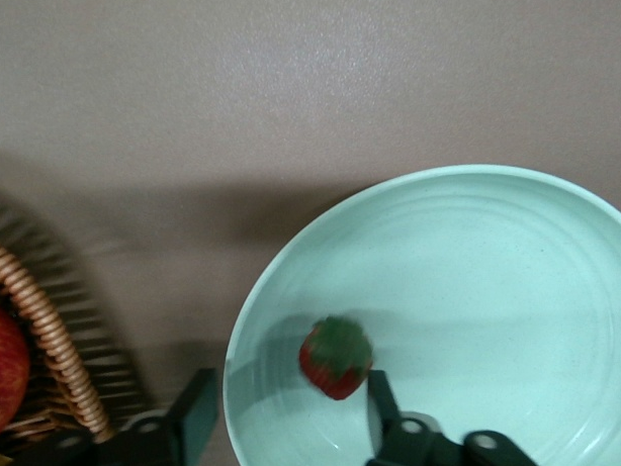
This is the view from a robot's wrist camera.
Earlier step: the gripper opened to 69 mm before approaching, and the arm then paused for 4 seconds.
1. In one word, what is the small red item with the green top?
Strawberry
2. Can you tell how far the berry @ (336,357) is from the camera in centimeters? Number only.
16
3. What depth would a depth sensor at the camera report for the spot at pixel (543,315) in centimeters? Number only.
18
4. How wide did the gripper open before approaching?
The gripper opened to 69 mm.
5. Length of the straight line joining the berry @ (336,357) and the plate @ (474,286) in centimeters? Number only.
7
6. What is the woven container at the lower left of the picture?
A wicker basket
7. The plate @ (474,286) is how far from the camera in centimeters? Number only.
18
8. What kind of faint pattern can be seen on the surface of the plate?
The plate has faint concentric rings.
